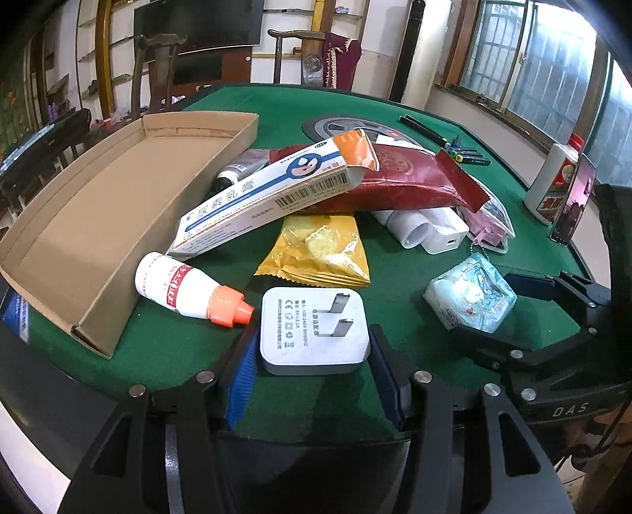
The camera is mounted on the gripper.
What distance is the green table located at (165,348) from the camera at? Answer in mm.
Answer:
110 mm
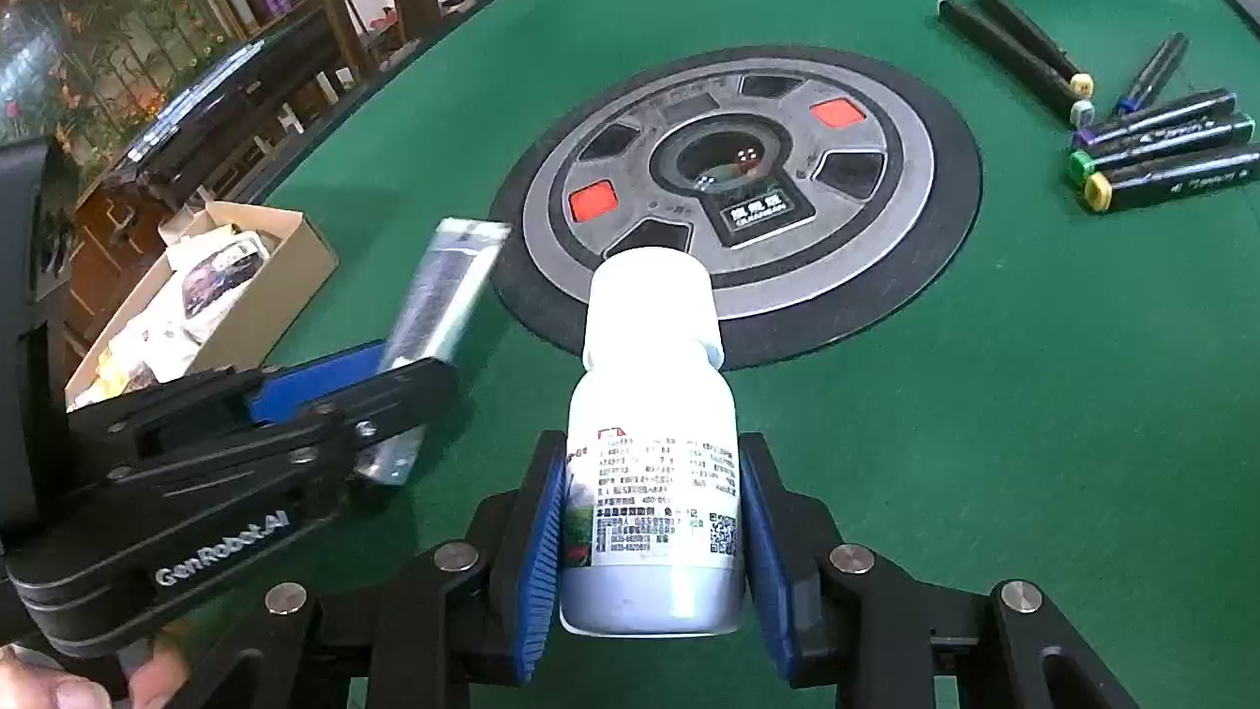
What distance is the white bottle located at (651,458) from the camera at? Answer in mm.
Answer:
96 mm
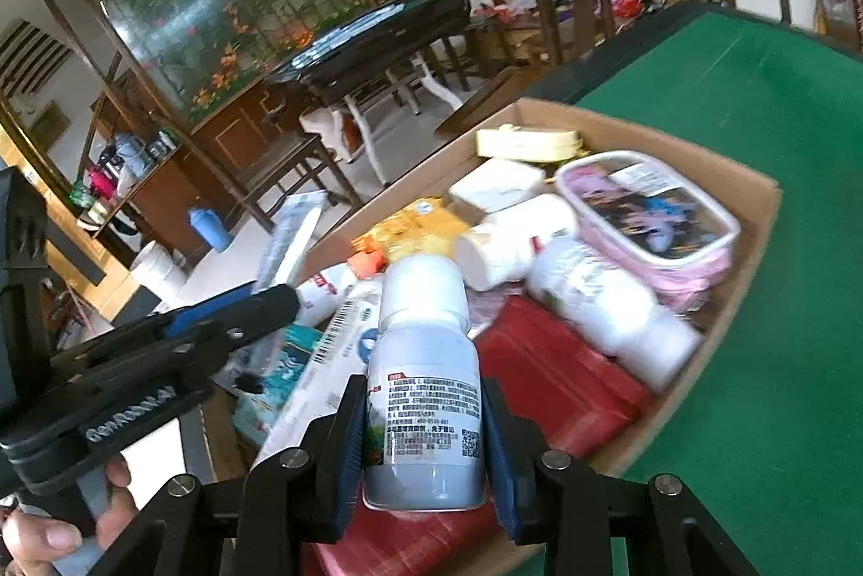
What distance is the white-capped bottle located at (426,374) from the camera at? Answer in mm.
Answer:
99 mm
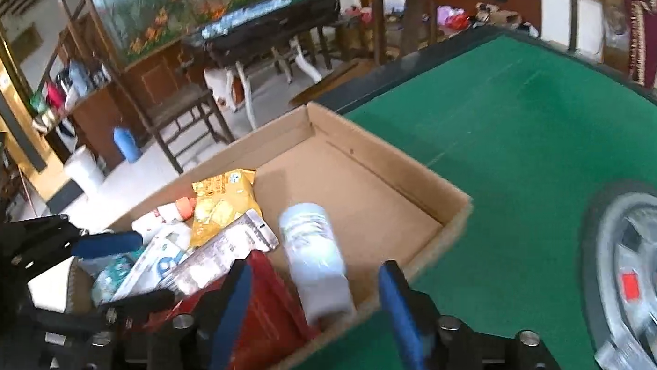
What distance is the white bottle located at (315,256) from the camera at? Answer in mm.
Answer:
163 mm
